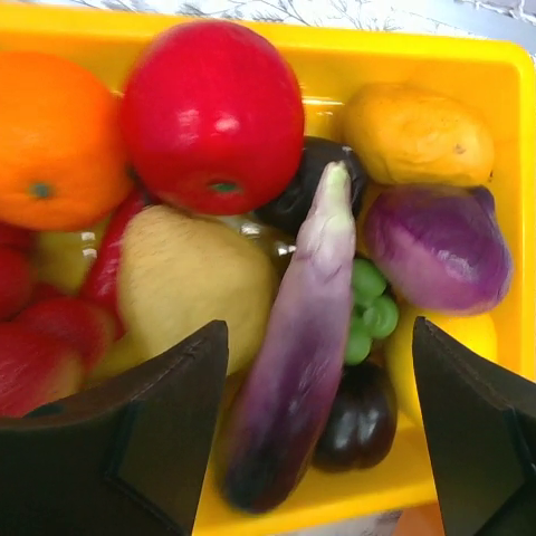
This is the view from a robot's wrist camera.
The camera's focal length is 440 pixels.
From this vantage point, how far off is the yellow-green fruit near (191, 273)?
=> about 19.1 cm
Check the length of the yellow fake fruit near (411, 134).
=> about 7.8 cm
Say how far the yellow-green fruit near (191, 273) is from the yellow fake fruit near (411, 134).
=> about 12.6 cm
